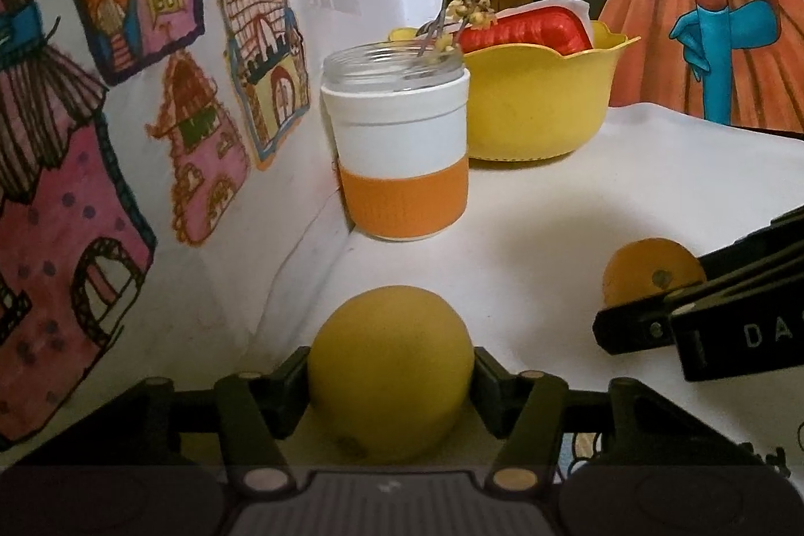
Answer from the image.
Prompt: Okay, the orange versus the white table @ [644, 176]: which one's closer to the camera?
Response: orange

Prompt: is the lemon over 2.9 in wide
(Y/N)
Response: N

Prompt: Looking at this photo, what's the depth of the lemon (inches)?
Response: 4.5

